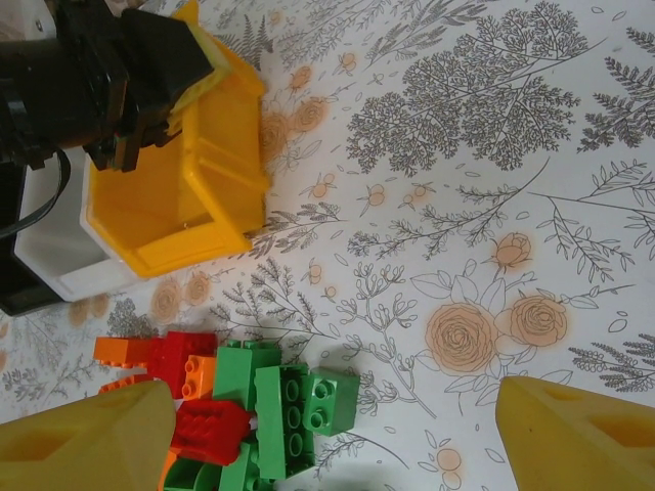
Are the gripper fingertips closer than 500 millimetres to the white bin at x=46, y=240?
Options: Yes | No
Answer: Yes
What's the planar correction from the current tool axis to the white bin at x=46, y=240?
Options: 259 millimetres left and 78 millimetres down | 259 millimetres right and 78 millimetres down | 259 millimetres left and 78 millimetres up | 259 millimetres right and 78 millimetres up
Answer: 259 millimetres left and 78 millimetres down
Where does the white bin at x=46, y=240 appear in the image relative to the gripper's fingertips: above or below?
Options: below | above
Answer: above
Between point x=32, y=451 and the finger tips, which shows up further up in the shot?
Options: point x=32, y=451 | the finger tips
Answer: the finger tips
